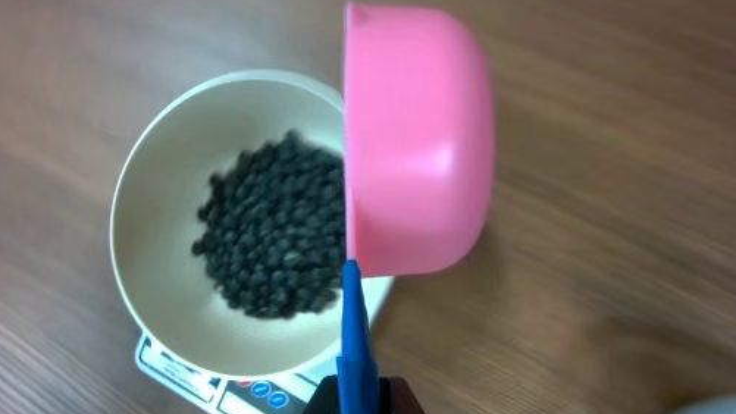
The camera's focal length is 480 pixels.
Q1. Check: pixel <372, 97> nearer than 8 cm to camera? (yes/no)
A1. No.

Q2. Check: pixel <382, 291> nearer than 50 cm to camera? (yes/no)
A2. Yes.

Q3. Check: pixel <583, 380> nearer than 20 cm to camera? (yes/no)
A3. No.

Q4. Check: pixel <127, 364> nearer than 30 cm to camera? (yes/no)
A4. No.

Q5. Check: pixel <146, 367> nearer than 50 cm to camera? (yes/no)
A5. Yes.

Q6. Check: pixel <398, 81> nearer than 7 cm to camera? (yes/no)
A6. No.

